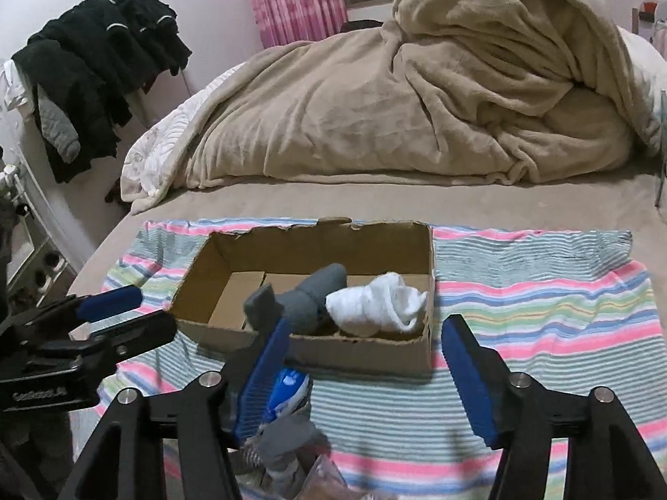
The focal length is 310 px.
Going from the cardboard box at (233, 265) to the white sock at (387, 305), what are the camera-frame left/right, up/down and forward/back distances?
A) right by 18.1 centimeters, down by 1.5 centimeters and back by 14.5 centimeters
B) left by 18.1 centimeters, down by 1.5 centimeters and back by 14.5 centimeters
A
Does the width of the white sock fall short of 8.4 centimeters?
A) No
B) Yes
B
